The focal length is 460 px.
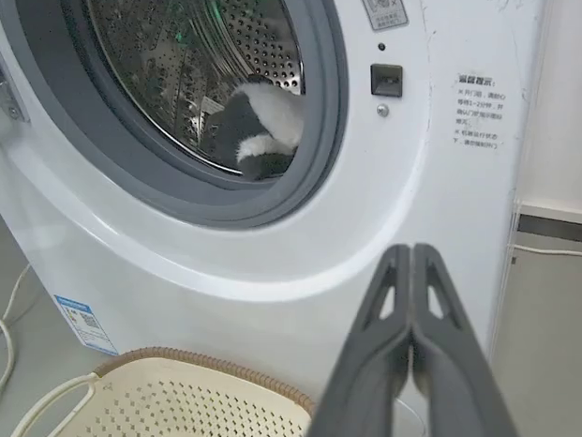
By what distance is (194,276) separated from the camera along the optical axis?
565 mm

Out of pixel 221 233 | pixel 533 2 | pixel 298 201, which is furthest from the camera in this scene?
pixel 221 233

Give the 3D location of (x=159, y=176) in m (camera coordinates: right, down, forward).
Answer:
(-0.139, -0.045, 0.565)

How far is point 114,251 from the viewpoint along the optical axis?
60.3 centimetres

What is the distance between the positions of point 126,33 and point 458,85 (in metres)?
0.426

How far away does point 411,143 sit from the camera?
34.9cm

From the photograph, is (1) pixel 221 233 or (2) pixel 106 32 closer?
(1) pixel 221 233

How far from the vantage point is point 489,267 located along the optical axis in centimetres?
34.6

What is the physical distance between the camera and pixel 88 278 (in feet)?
2.198

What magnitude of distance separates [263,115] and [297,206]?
215 millimetres

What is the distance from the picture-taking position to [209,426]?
2.032 feet

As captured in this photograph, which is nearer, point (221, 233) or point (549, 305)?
point (221, 233)

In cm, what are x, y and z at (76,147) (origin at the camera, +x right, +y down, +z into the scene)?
(-21.9, -7.3, 56.0)

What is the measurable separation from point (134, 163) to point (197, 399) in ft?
0.957

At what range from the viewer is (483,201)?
0.322 meters

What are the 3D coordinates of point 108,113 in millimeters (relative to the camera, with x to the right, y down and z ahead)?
(-194, -113, 582)

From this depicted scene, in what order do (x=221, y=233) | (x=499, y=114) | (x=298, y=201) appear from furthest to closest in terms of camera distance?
(x=221, y=233) → (x=298, y=201) → (x=499, y=114)

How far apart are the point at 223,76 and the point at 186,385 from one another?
1.273 ft

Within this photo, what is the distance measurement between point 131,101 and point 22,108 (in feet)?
0.347

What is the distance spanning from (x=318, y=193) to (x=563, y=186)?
590 mm

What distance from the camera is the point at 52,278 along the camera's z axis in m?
0.716

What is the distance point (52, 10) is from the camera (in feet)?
1.741

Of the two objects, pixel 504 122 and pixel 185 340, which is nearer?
pixel 504 122
